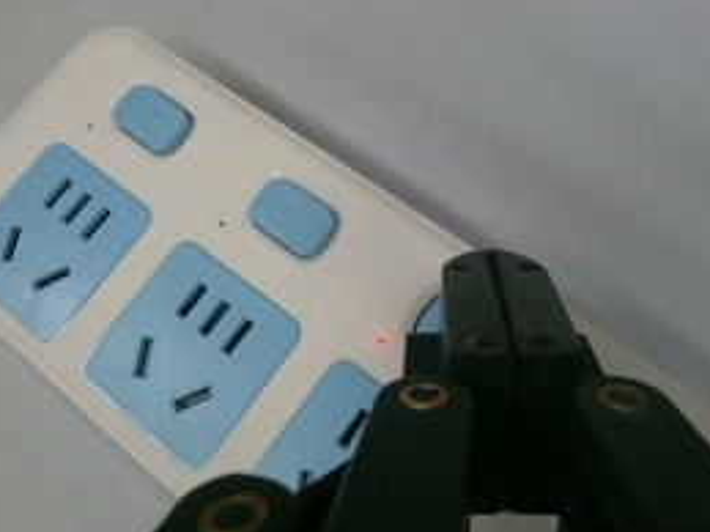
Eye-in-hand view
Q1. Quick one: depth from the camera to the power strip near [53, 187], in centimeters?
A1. 13.9 centimeters

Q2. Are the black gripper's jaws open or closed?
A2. The gripper's jaws are closed together.

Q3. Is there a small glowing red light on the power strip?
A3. Yes, a small red light is glowing on it.

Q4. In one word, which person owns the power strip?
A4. Unknown

